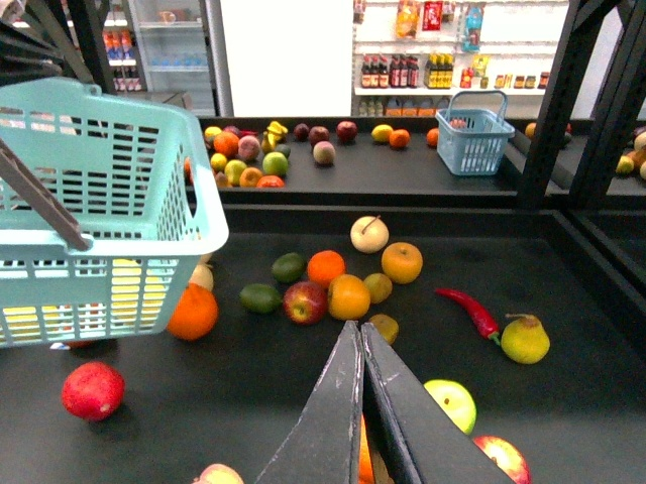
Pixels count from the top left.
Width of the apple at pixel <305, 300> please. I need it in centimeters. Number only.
8.0
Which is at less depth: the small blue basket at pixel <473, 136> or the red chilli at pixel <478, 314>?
red chilli
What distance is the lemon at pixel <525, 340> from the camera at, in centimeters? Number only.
64.4
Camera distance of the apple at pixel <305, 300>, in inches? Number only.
28.2
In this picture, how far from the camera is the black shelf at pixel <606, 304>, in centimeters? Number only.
77.6
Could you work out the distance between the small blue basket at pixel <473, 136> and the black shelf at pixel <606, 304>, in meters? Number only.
0.750
